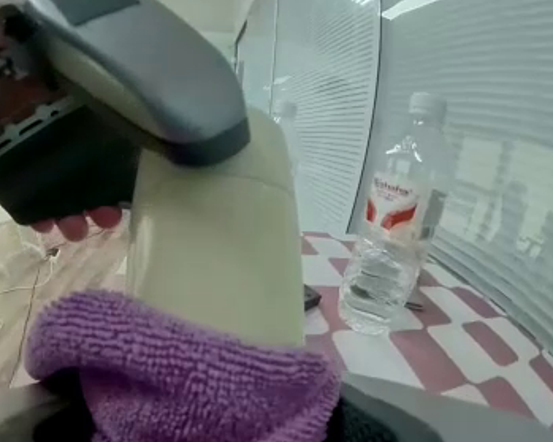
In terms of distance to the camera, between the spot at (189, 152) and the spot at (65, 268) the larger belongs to the spot at (65, 268).
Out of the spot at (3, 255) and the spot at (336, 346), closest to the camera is the spot at (336, 346).
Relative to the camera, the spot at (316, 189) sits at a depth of 106.4 cm.
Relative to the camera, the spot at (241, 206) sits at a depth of 5.9 cm.
